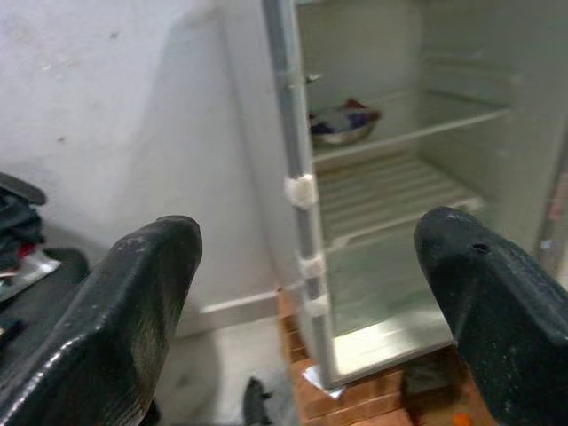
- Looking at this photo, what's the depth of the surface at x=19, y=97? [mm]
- ~743 mm
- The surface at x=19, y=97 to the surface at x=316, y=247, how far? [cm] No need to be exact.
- ~70 cm
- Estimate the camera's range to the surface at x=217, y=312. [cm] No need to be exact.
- ~109 cm
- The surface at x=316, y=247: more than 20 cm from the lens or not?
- yes
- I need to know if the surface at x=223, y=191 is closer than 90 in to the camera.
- yes
